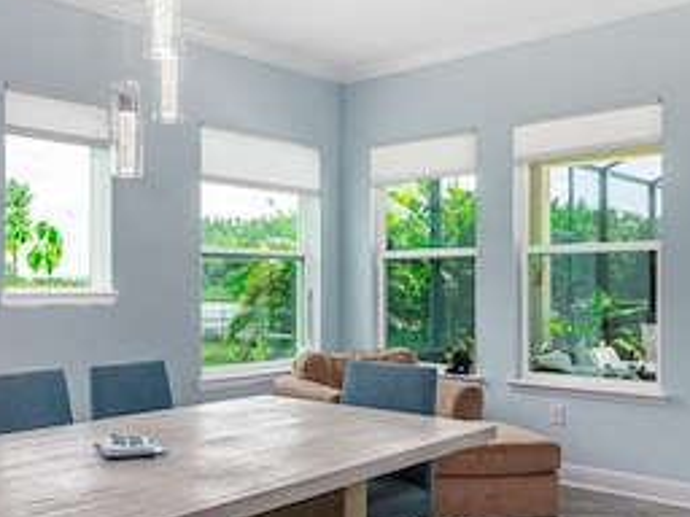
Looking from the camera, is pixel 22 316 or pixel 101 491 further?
pixel 22 316

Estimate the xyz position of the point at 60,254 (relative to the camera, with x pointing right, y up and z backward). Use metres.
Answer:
(-1.59, 0.02, -3.92)

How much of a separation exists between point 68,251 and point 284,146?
6.44 feet

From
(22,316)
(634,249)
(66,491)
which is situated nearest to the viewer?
(66,491)

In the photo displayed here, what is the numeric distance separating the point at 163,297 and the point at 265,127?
152 cm

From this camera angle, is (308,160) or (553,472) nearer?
(553,472)

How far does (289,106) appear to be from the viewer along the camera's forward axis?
17.9 ft

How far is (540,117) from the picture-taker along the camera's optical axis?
5055 millimetres

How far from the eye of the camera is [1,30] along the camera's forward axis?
142 inches

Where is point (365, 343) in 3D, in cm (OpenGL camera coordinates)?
(10, -65, -576)

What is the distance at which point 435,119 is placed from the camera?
5471 mm

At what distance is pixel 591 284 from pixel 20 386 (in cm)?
358

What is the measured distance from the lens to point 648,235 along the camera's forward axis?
480 cm

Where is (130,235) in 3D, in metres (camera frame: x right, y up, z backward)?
(-1.28, 0.13, -4.23)

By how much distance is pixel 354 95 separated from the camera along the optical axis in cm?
591

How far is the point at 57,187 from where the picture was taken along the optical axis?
3.94 metres

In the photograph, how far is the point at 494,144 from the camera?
5217 millimetres

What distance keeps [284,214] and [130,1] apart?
1.95 metres

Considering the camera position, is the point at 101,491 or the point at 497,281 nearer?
the point at 101,491

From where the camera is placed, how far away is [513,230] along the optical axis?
203 inches

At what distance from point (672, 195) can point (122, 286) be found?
3168 millimetres

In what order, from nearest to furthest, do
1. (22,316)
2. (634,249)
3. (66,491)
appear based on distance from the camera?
(66,491) → (22,316) → (634,249)

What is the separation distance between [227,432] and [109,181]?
7.13 ft
